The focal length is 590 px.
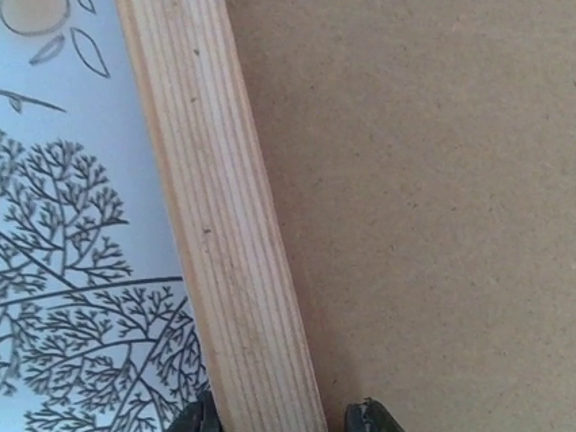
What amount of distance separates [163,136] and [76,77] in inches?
1.24

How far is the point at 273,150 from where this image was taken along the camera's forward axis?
0.109 m

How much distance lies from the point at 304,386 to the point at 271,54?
2.32 inches

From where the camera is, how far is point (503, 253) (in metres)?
0.115

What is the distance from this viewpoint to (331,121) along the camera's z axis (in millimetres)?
110

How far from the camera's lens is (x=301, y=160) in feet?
0.359

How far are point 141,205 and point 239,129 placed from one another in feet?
0.098

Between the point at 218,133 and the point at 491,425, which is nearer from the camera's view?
the point at 218,133

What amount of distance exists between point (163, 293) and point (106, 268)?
12mm

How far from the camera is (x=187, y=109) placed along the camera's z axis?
90 millimetres

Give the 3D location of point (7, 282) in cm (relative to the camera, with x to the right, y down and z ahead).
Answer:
(-5.2, 1.2, 10.7)

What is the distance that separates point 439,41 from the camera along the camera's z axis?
11.2cm

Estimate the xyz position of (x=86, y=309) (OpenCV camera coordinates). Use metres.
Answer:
(-0.038, 0.018, 0.109)

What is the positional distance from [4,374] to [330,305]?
0.204 ft

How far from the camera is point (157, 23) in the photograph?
90 mm

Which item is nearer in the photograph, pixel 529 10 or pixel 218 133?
pixel 218 133

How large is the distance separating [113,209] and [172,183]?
2.6cm

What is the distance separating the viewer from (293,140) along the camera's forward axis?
0.358 ft

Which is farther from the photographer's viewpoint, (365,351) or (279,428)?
(365,351)

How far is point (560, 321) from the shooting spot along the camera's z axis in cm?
11.8

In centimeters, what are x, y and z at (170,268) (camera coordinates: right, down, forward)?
(-2.3, 1.0, 11.2)
